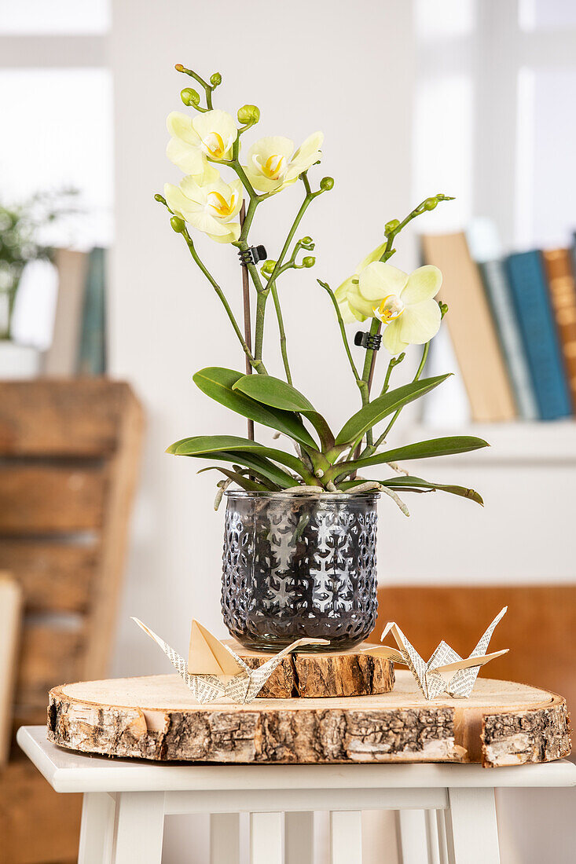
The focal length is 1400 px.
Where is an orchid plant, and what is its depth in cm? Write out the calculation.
Position in the image: (349, 302)
Opposite edges: (179, 64), (404, 510)
Span in pixels = √((404 − 179)² + (510 − 64)²) = 500 px
Real span ≈ 34.8 cm
Distance = focal length × real span / span in pixels = 1400 × 34.8 / 500 = 97.4 cm
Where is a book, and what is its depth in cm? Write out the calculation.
Position in the image: (502, 311)
Opposite edges: (478, 217), (530, 420)
Span in pixels = √((530 − 478)² + (420 − 217)²) = 210 px
Real span ≈ 25.5 cm
Distance = focal length × real span / span in pixels = 1400 × 25.5 / 210 = 170.0 cm
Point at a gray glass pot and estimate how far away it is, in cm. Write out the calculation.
Position in the image: (299, 568)
Opposite edges: (222, 594), (375, 543)
Span in pixels = √((375 − 222)² + (594 − 543)²) = 161 px
Real span ≈ 11.1 cm
Distance = focal length × real span / span in pixels = 1400 × 11.1 / 161 = 96.5 cm
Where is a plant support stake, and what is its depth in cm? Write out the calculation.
Position in the image: (247, 319)
Opposite edges: (243, 201), (251, 440)
Span in pixels = √((251 − 243)² + (440 − 201)²) = 239 px
Real span ≈ 17.4 cm
Distance = focal length × real span / span in pixels = 1400 × 17.4 / 239 = 101.9 cm
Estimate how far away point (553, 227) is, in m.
1.905
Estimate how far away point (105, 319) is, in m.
1.781
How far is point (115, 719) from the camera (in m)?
0.895
